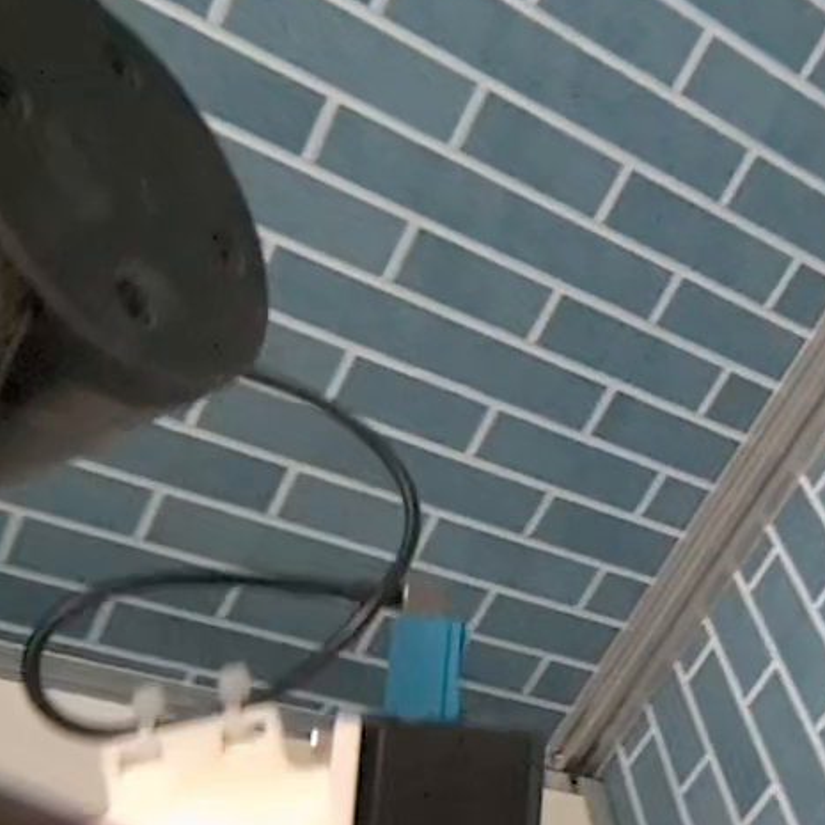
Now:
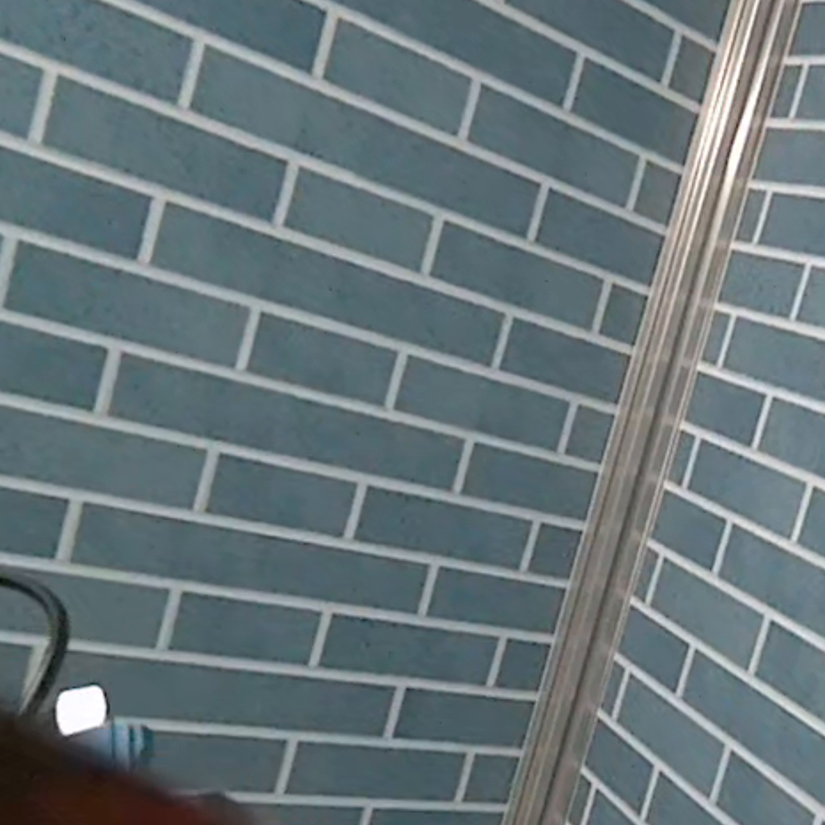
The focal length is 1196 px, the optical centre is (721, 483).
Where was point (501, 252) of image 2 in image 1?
out of view
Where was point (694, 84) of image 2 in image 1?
out of view
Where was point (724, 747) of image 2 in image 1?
out of view
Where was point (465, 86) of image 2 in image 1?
out of view
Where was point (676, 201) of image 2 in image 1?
out of view
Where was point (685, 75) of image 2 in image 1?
out of view
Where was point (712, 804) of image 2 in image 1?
out of view
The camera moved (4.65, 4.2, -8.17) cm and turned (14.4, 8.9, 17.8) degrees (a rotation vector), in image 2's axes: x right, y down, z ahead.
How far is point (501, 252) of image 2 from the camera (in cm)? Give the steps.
Same point in image 1: out of view, so can't triangulate
Estimated depth ≈ 76.3 cm
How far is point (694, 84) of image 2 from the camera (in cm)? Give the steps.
Same point in image 1: out of view, so can't triangulate
Estimated depth ≈ 81.4 cm
